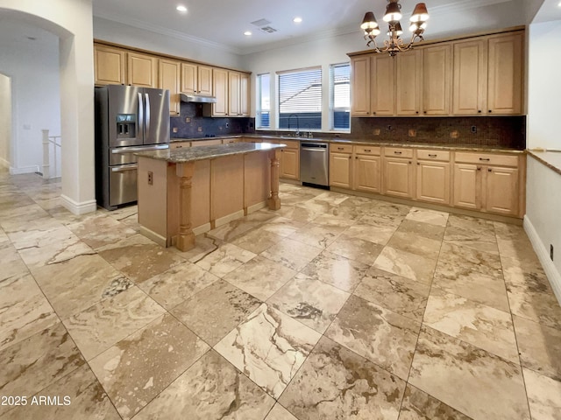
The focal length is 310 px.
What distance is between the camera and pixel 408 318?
80.5 inches

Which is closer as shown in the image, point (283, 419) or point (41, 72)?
point (283, 419)

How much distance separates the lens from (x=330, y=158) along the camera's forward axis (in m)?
5.73

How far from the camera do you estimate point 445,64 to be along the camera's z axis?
14.8 feet

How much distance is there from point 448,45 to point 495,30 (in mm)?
567

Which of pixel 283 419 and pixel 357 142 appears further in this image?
pixel 357 142

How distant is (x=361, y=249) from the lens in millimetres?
3178

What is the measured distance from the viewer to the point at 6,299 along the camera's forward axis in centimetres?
222

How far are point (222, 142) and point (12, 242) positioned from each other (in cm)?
418

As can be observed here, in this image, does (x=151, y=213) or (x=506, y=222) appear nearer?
(x=151, y=213)

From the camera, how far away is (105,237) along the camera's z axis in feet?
11.3

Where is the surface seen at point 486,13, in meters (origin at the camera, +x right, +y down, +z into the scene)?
(2.97, -2.84, 4.45)

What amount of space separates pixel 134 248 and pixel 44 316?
1.16 m

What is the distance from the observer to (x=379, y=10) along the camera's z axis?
15.8 feet

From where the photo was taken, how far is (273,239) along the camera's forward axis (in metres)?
3.47

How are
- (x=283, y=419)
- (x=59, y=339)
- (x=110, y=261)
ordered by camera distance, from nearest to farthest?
1. (x=283, y=419)
2. (x=59, y=339)
3. (x=110, y=261)

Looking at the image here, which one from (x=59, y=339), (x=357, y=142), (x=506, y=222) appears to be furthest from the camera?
(x=357, y=142)

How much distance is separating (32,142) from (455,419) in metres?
9.24

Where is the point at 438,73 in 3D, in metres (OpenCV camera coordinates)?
(2.35, -2.04, 4.58)

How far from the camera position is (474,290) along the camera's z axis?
7.91ft

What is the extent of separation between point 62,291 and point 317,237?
2.42 metres

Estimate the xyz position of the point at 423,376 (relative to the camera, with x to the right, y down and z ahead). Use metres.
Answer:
(0.73, 0.85, 1.56)

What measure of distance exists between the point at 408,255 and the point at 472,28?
383 cm
